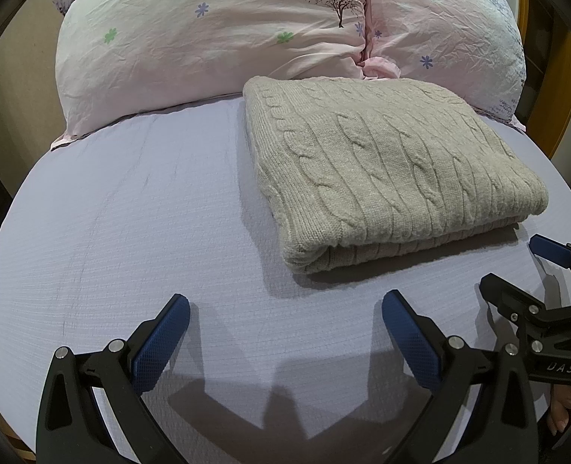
1. Next: depth of the lavender bed sheet at 137,218 minus depth of point 391,176. Give it in cm. Use a full sentence.
Behind point 391,176, at a greater camera distance, sits the lavender bed sheet at 137,218, by 3.2 centimetres.
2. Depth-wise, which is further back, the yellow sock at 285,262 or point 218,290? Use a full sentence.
I'd need a view that shows the yellow sock, and this one doesn't.
3. How far is point 451,316 from where the picture was taken? Give it in cm. Use a full sentence.
Point 451,316 sits 10.1 centimetres from the camera.
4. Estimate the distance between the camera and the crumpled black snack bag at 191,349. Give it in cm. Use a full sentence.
I can't find the crumpled black snack bag in this picture.
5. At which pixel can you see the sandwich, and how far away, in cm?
I don't see the sandwich anywhere in the frame.
